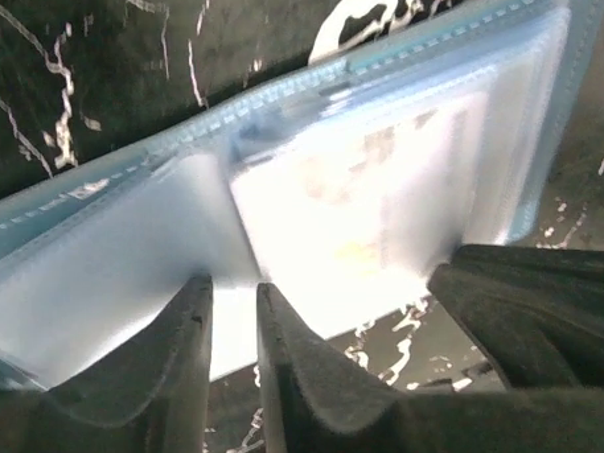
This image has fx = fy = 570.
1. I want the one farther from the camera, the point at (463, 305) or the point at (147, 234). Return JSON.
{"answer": "point at (463, 305)"}
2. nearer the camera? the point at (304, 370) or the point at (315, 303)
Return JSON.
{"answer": "point at (304, 370)"}
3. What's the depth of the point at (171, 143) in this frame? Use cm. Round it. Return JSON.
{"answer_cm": 11}
